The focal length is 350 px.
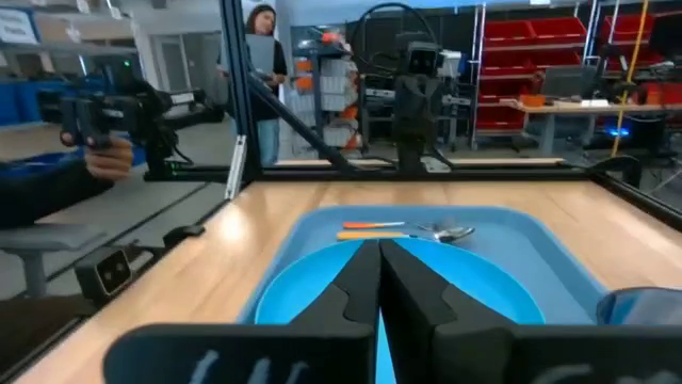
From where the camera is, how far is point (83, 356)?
0.308 meters

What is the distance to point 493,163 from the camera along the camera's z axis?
0.759 meters

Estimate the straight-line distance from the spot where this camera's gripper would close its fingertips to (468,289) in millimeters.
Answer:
296

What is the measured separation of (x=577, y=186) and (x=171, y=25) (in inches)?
170.21

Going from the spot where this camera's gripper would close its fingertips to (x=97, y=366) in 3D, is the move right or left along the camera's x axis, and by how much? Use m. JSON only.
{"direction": "left", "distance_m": 0.224}

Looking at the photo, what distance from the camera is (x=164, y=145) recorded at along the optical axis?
81.2cm

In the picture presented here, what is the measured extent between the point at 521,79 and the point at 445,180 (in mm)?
3910

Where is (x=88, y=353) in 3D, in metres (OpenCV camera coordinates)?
(-0.232, 0.146, 0.311)

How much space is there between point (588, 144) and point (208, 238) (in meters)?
3.744

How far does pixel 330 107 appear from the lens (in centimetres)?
277.3

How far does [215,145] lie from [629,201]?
86.4 centimetres

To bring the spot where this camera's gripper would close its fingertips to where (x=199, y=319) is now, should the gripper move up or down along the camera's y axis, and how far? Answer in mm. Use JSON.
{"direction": "down", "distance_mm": 108}

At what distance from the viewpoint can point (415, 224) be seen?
52.6 cm

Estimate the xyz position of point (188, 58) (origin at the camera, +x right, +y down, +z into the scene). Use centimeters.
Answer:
(-174.5, -153.2, 387.1)

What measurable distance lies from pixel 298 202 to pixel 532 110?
222.8cm

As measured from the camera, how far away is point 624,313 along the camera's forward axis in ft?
0.604

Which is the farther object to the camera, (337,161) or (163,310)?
(337,161)

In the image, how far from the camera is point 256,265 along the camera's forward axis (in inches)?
17.26

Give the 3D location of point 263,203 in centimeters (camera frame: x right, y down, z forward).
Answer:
(-14.7, 1.8, 64.6)

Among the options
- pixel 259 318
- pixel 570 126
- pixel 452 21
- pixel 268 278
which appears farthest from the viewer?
pixel 452 21

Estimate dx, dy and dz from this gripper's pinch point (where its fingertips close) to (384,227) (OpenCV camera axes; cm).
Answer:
(5.3, 3.3, 41.4)

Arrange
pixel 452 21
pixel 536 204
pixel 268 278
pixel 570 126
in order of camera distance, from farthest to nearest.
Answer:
pixel 452 21
pixel 570 126
pixel 536 204
pixel 268 278

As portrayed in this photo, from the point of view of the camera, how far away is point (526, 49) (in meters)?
3.830

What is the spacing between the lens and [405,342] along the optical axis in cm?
7.4

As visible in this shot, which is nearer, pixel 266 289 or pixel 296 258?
pixel 266 289

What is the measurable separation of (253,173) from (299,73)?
7.169 feet
